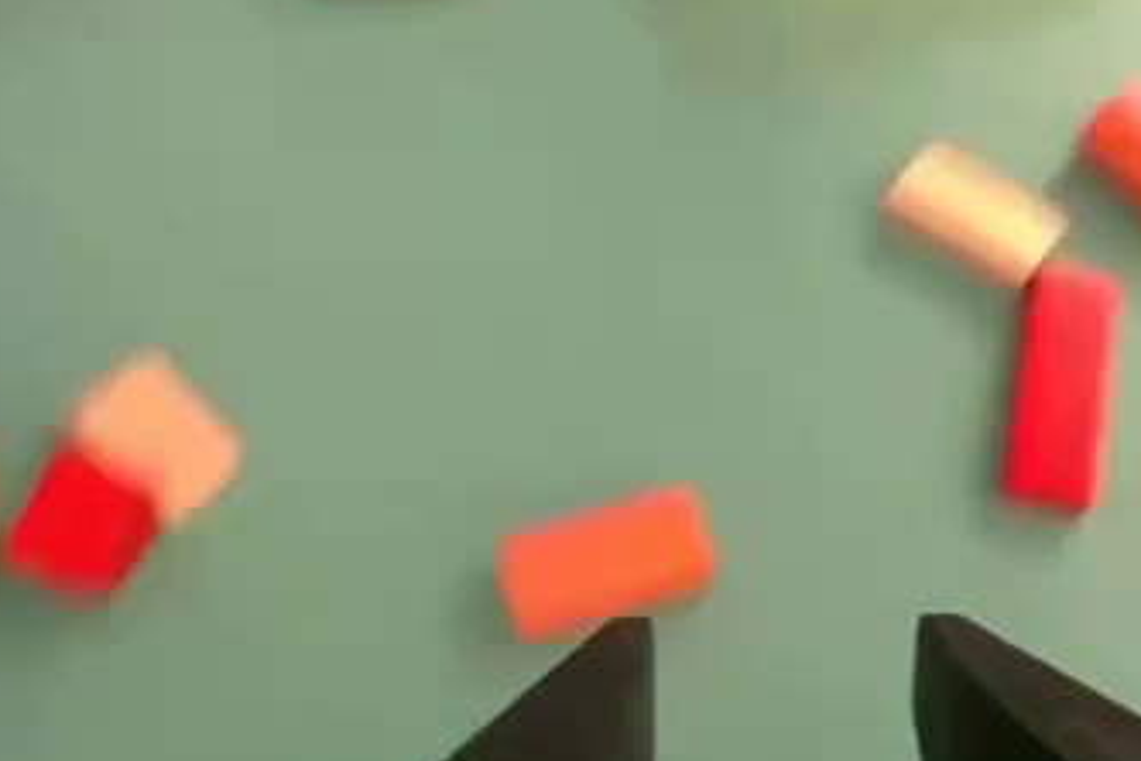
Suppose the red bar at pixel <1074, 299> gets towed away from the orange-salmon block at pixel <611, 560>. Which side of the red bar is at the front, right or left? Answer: right
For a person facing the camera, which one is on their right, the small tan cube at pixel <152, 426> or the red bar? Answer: the small tan cube
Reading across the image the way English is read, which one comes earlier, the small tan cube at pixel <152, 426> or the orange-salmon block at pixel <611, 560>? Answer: the small tan cube
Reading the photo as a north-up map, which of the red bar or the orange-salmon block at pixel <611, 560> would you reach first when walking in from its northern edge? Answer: the red bar
